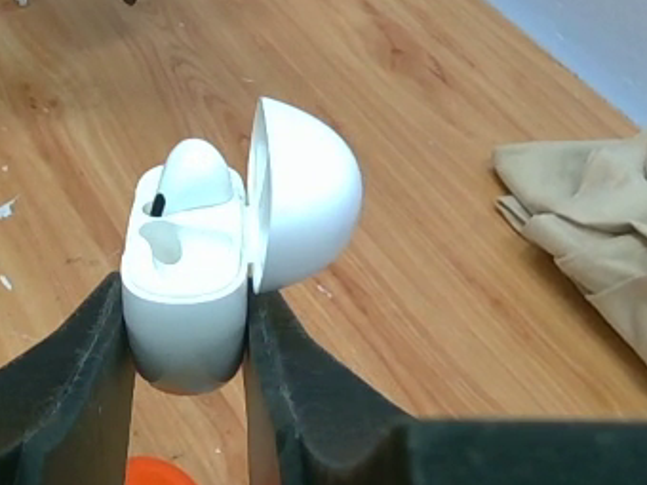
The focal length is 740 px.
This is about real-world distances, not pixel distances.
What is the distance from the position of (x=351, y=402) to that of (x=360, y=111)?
0.415 m

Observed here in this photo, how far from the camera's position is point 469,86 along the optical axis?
558mm

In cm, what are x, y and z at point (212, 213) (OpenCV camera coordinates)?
(-2.0, -0.5, 12.8)

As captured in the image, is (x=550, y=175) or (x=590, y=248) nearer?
(x=590, y=248)

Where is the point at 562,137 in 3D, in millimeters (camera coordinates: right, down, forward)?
(170, -76, 554)

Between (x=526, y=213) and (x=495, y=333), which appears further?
(x=526, y=213)

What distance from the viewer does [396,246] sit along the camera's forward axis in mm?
415

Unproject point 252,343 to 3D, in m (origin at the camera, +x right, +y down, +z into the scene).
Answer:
(-0.011, 0.015, 0.111)

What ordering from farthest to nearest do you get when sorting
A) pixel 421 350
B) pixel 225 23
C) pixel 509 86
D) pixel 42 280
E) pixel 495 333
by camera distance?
pixel 509 86 > pixel 225 23 > pixel 495 333 > pixel 421 350 > pixel 42 280

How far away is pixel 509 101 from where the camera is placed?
0.563 metres

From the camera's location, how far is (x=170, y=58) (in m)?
0.455

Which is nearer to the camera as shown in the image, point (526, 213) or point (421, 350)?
point (421, 350)

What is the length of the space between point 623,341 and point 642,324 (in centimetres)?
4.0

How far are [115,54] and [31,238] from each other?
6.28 inches

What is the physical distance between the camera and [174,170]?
13.0cm

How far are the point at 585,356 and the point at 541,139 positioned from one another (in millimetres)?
187

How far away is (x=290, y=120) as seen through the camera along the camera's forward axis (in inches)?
4.97

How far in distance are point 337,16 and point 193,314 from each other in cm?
48.7

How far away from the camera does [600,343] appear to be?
423 millimetres

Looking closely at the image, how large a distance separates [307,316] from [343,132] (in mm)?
151

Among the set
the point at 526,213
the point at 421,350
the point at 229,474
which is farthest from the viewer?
the point at 526,213

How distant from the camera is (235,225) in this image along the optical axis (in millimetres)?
125

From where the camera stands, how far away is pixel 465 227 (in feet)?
1.470
